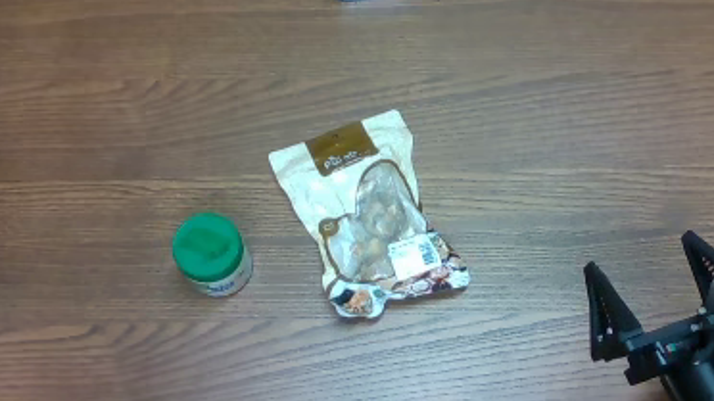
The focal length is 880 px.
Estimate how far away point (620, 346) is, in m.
0.678
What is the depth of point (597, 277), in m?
0.724
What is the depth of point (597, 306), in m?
0.735
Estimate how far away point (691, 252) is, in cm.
76.2
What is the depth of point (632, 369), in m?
0.717
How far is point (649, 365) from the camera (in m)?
0.683
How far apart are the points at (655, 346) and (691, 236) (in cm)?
12.5
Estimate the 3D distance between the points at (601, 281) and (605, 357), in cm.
6.2
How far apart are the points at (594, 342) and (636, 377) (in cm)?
4.4
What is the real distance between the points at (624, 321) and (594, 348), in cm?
5.4
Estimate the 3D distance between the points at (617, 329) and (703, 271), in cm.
12.7
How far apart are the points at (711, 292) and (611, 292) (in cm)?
11.0
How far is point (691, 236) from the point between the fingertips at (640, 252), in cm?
4.7
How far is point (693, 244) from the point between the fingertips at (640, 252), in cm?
4.8
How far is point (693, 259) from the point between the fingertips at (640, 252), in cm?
5.2
